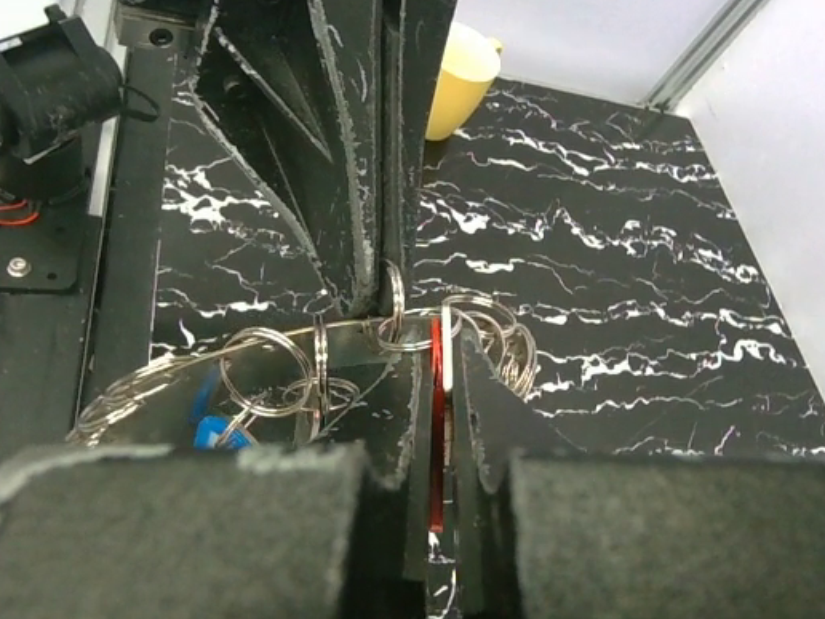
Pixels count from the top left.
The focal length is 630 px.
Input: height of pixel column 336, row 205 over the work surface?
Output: 34.6 centimeters
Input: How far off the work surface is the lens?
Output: 46.0 centimeters
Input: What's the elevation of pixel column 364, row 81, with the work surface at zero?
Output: 36.8 centimeters
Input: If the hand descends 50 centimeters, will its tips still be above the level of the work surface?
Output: no
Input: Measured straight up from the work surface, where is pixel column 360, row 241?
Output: 34.6 centimeters
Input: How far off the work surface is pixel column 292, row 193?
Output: 33.4 centimeters
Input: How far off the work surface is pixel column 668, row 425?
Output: 0.0 centimeters
